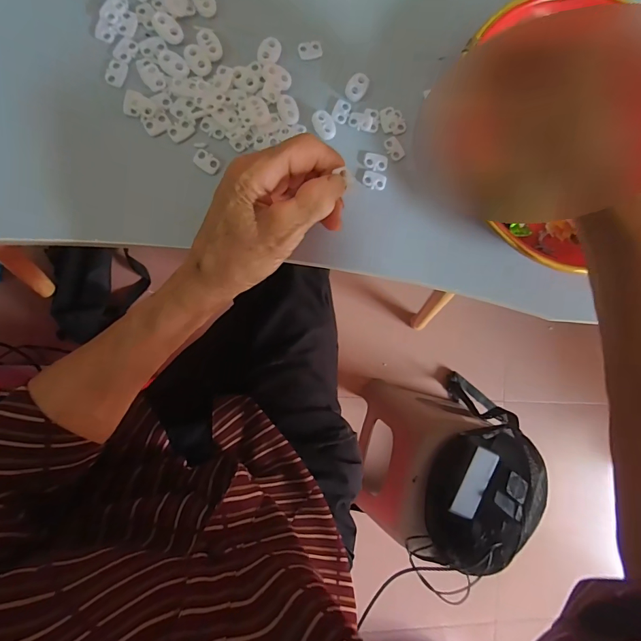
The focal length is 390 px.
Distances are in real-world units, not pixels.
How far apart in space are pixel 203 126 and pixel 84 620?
307 millimetres

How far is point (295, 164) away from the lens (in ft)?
0.766

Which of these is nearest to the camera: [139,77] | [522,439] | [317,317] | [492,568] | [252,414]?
[139,77]

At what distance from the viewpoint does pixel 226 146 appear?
28.5cm

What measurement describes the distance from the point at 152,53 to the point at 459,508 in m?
0.749

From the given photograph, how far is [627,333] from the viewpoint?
216 millimetres

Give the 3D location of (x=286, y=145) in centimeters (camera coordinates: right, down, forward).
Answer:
(-2.0, -10.2, 22.7)

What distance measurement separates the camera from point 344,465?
418 mm

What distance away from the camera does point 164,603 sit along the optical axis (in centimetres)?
21.6

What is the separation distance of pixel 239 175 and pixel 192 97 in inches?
4.12

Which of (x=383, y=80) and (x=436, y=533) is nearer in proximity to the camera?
(x=383, y=80)

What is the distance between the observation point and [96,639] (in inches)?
7.53

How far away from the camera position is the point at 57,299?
0.857m

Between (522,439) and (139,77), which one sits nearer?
(139,77)

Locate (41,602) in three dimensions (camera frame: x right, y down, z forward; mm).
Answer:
(-148, 150, 207)

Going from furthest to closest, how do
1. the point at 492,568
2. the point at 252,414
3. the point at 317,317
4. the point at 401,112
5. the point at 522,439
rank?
the point at 522,439 → the point at 492,568 → the point at 317,317 → the point at 252,414 → the point at 401,112

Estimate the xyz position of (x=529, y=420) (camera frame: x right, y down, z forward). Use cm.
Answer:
(56.8, 27.3, 106.4)

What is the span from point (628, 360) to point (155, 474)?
373 mm

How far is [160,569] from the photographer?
241 mm

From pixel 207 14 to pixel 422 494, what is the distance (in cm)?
74.5

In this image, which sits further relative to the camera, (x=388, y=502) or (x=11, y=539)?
(x=388, y=502)

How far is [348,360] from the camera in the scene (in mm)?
1044

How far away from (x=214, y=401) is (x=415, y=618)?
42.47 inches
